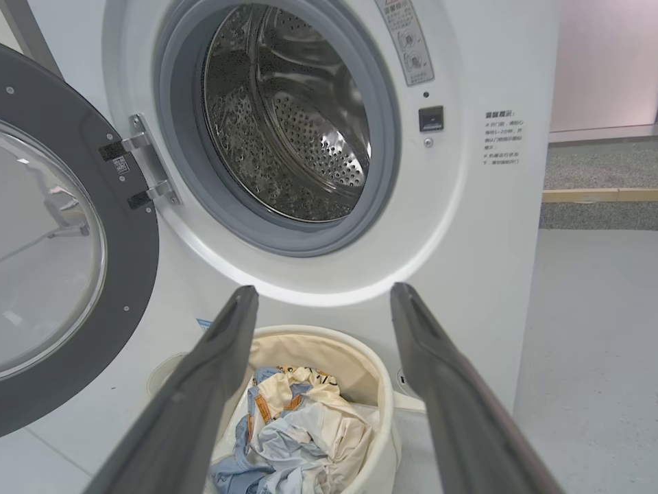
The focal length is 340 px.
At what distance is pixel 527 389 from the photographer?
1.904ft

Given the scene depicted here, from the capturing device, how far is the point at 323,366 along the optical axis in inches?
20.73

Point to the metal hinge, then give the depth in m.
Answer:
(152,163), 0.500 m

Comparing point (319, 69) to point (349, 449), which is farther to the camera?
point (319, 69)

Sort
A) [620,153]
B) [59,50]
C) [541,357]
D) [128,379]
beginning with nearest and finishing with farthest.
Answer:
[59,50] → [541,357] → [128,379] → [620,153]

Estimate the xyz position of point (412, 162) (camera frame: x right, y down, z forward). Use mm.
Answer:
(87, -89, 356)

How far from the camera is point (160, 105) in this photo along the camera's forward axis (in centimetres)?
44.4

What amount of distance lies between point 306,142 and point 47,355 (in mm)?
628

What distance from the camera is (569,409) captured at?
0.54 meters

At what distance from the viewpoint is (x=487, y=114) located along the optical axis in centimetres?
28.8

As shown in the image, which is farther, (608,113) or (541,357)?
(608,113)

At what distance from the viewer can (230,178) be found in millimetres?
548

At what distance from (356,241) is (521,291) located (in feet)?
0.66

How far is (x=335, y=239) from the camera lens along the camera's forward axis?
1.497 feet

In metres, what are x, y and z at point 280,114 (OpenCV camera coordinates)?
(-0.116, -0.311, 0.790)

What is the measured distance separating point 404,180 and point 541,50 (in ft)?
0.53

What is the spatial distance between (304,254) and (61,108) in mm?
348

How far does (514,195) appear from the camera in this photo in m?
0.32
